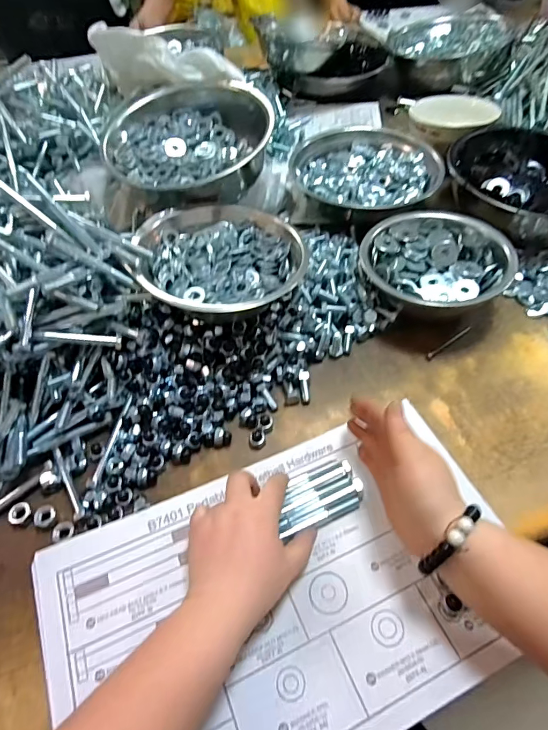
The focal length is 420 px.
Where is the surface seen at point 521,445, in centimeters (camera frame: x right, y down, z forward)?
(25.2, 8.2, 43.1)

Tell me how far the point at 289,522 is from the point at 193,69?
0.606 metres

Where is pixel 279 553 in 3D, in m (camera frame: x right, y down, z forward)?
(0.004, 0.146, 0.327)

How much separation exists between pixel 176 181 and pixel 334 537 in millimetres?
446

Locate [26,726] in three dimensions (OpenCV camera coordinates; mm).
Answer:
(-182, 265, 310)

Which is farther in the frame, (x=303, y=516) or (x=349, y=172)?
(x=349, y=172)

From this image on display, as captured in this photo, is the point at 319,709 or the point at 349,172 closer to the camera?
the point at 319,709

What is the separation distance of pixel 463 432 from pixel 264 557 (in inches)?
9.82

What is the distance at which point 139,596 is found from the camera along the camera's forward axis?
347 mm

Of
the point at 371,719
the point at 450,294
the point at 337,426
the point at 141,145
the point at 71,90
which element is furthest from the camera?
the point at 71,90

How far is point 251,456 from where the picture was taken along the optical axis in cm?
43.0

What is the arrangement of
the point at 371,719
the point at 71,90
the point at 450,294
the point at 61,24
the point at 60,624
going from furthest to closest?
the point at 61,24 → the point at 71,90 → the point at 450,294 → the point at 60,624 → the point at 371,719

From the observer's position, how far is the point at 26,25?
38.43 inches

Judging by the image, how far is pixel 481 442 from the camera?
17.08 inches

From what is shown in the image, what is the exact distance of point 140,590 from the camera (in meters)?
0.350

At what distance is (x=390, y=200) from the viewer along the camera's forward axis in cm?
63.8

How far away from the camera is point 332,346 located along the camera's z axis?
19.55 inches

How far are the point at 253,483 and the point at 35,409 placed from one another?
0.240 meters

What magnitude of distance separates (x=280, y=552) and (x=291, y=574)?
0.064 ft

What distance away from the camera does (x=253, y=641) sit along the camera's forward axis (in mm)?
327

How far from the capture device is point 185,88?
0.596m

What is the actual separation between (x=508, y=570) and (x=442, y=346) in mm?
285

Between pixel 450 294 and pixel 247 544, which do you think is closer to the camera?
pixel 247 544
